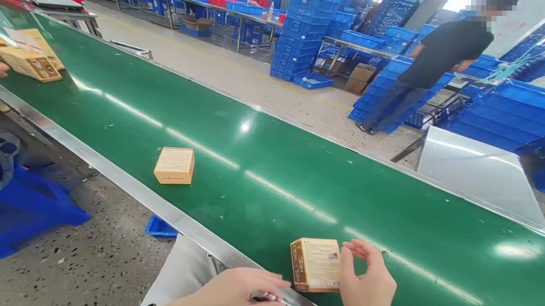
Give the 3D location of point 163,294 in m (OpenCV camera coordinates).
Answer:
(-0.247, 0.425, 0.359)

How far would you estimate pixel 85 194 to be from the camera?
3.499 feet

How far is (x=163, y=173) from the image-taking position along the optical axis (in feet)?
1.353

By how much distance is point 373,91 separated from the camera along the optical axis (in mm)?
2266

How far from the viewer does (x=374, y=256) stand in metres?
0.277

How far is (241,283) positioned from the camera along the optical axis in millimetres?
212

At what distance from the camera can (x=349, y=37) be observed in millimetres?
2871

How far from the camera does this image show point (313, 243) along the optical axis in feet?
1.093

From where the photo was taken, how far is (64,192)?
1.011m

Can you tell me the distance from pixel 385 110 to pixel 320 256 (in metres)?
2.271

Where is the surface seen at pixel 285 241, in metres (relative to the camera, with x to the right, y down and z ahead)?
(0.028, 0.255, 0.385)

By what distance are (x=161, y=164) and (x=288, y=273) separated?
1.352ft

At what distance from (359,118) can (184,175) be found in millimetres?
2399

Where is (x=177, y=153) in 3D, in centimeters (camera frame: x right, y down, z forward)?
(-23.8, 0.2, 45.4)

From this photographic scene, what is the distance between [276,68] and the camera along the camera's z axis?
3.013 m
